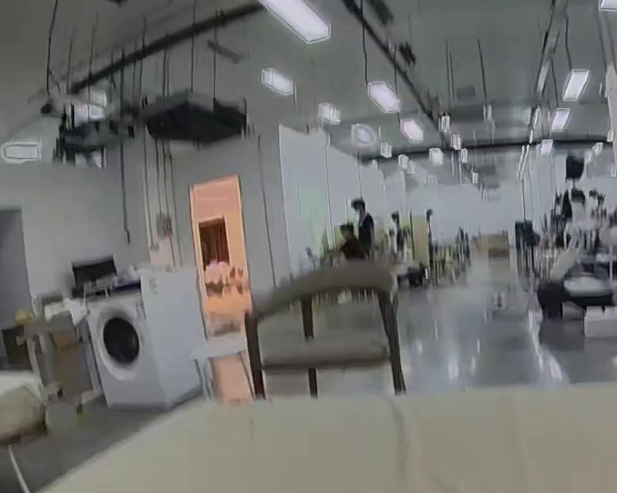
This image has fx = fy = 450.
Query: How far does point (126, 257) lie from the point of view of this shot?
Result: I'd say 317.0in.
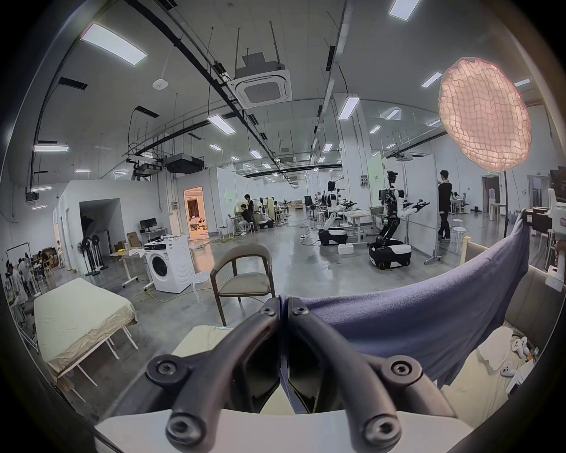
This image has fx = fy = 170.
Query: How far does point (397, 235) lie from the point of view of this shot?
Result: I'd say 130.2in.
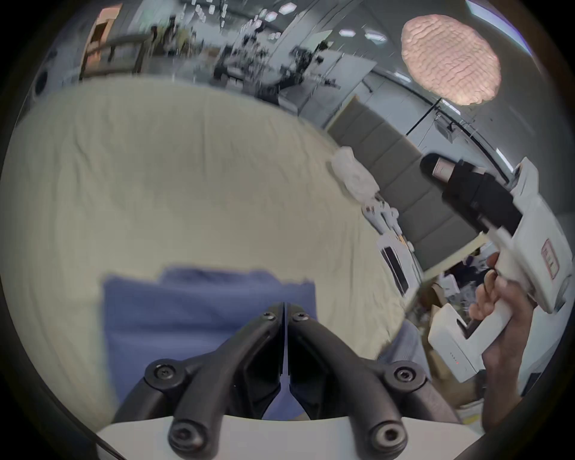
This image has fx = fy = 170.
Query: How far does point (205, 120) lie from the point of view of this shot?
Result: I'd say 14.5in.
